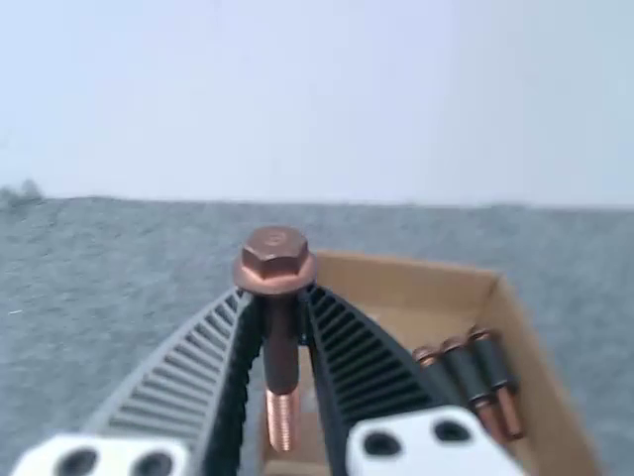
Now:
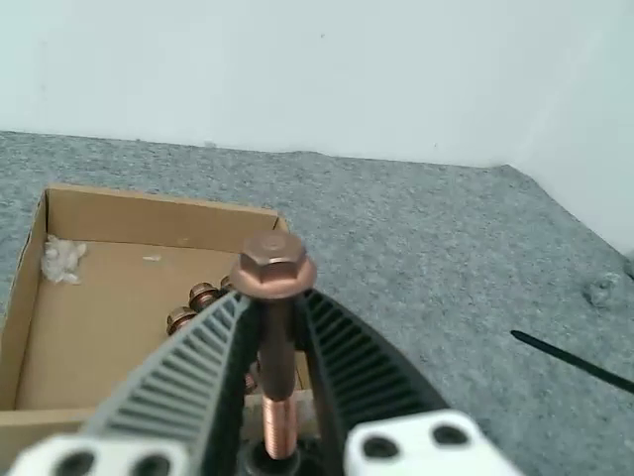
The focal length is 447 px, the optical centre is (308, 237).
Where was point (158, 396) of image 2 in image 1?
on the gripper
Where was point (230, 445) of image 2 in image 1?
on the gripper
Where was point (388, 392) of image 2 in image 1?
on the gripper
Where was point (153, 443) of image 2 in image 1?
on the gripper
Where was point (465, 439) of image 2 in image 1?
on the gripper
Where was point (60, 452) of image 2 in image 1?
on the gripper
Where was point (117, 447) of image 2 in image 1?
on the gripper
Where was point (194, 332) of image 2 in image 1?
on the gripper
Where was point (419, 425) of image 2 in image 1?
on the gripper
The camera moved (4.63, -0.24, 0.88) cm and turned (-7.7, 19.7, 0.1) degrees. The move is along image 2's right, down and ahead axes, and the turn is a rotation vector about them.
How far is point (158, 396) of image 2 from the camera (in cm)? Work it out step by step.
In image 1: it moves with the camera, so can't triangulate
Estimated depth: about 8.6 cm
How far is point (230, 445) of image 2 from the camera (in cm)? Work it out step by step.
In image 1: it moves with the camera, so can't triangulate
Estimated depth: about 8.8 cm
